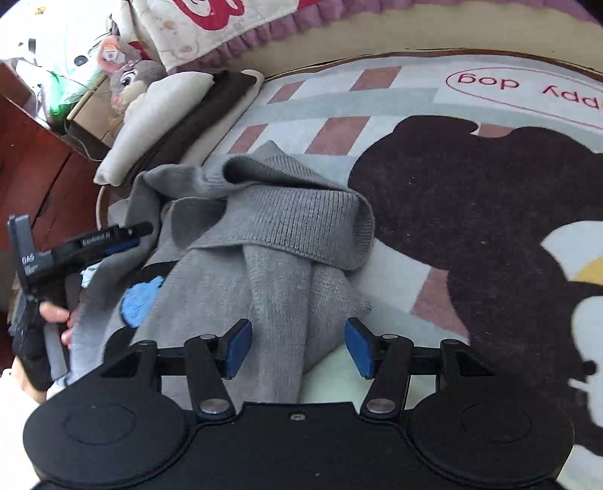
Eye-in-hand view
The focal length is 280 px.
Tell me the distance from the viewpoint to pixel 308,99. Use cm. 38.5 centimeters
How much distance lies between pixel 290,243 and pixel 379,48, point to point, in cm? 41.4 centimeters
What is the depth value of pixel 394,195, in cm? 21.9 centimeters
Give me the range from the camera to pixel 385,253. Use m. 0.201 meters
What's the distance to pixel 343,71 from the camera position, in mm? 382 millimeters
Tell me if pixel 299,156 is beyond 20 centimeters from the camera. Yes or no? yes
